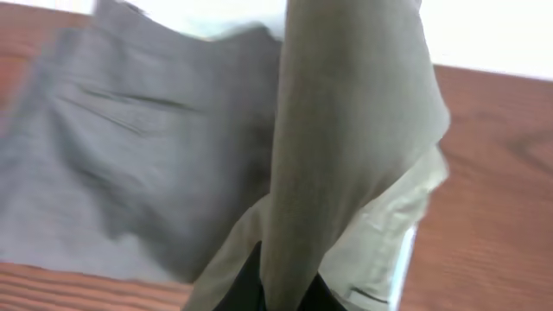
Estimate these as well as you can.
sensor-to-spot at pixel (6, 106) distance - 31.1 cm
the spot at pixel (6, 106)–the spot at pixel (467, 129) distance - 52.9 cm
camera range to the spot at pixel (191, 75) - 29.8 cm
camera range to the spot at pixel (270, 66) - 31.6 cm
depth to the spot at pixel (512, 215) - 30.0 cm
